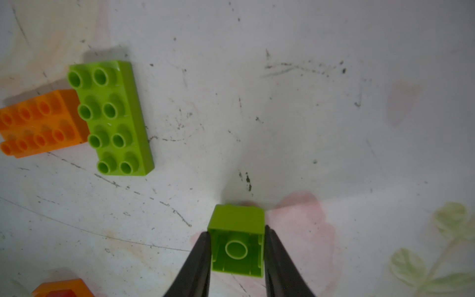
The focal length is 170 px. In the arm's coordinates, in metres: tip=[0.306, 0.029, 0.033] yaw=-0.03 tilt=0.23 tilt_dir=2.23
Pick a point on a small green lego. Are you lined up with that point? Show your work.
Small green lego: at (237, 241)
Where the gripper would land: (236, 240)
Error right in the image ≈ 0.000 m
Error up in the image ≈ 0.001 m
Image right, in the arm's axes = (cos(yaw), sin(yaw)) = (cos(-0.03), sin(-0.03)) = (1.000, -0.030)
Image up, in the arm's axes = (-sin(yaw), cos(yaw)) = (0.030, 1.000)
Move = error right × image right + error up × image up = 0.000 × (1.000, -0.030) + 0.001 × (0.030, 1.000) = (0.000, 0.001) m
Target = tip + move = (0.306, 0.029) + (0.000, 0.001) = (0.306, 0.030) m
Length of the move = √(0.000² + 0.001²) = 0.001 m
Lined up (within 0.02 m)? 0.001 < 0.02, so yes
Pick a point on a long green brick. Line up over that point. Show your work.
Long green brick: at (113, 118)
Where the gripper would land: (236, 240)
Error right in the image ≈ -0.070 m
Error up in the image ≈ 0.063 m
Image right, in the arm's axes = (cos(yaw), sin(yaw)) = (cos(-0.03), sin(-0.03)) = (1.000, -0.030)
Image up, in the arm's axes = (-sin(yaw), cos(yaw)) = (0.030, 1.000)
Move = error right × image right + error up × image up = -0.070 × (1.000, -0.030) + 0.063 × (0.030, 1.000) = (-0.068, 0.065) m
Target = tip + move = (0.306, 0.029) + (-0.068, 0.065) = (0.238, 0.094) m
Length of the move = √((-0.068)² + 0.065²) = 0.094 m
Lined up before the move (within 0.02 m)? 0.094 ≥ 0.02, so no
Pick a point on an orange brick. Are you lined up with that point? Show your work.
Orange brick: at (38, 123)
Where the gripper would land: (236, 240)
Error right in the image ≈ -0.128 m
Error up in the image ≈ 0.057 m
Image right, in the arm's axes = (cos(yaw), sin(yaw)) = (cos(-0.03), sin(-0.03)) = (1.000, -0.030)
Image up, in the arm's axes = (-sin(yaw), cos(yaw)) = (0.030, 1.000)
Move = error right × image right + error up × image up = -0.128 × (1.000, -0.030) + 0.057 × (0.030, 1.000) = (-0.126, 0.061) m
Target = tip + move = (0.306, 0.029) + (-0.126, 0.061) = (0.180, 0.090) m
Length of the move = √((-0.126)² + 0.061²) = 0.140 m
Lined up (within 0.02 m)? 0.140 ≥ 0.02, so no
